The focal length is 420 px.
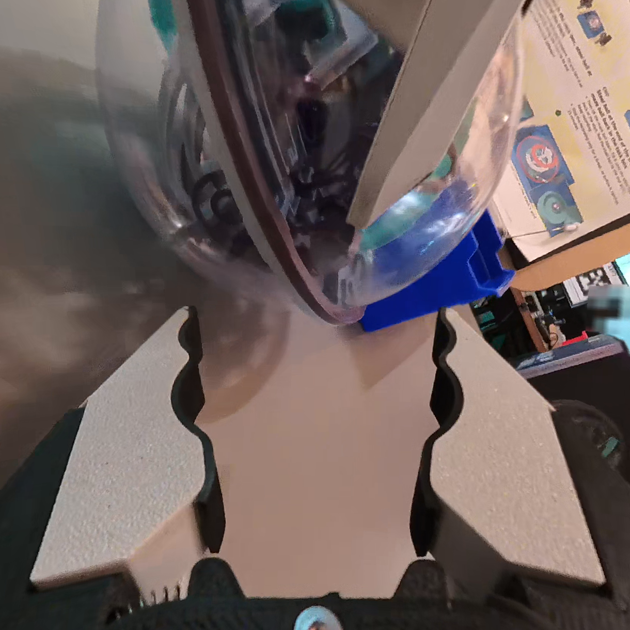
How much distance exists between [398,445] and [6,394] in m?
0.252

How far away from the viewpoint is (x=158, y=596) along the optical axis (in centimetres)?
6.5

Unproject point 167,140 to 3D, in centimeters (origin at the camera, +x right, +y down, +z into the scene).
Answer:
(-4.1, -4.8, 12.1)

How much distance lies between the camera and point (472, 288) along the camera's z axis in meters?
0.279

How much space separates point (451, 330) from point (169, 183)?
0.093 metres

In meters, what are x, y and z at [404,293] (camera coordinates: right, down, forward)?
(0.066, -0.014, 0.308)

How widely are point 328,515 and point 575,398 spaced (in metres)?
0.335

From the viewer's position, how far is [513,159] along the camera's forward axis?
0.476 m

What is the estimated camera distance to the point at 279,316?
24.6 cm

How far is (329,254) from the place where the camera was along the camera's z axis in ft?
0.412

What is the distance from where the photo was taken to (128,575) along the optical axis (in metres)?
0.059

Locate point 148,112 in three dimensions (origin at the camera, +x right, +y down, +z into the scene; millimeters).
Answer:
(-46, -55, 120)

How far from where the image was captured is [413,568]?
57mm

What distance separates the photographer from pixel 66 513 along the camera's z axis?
6.5 cm

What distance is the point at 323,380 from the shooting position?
25.8 cm
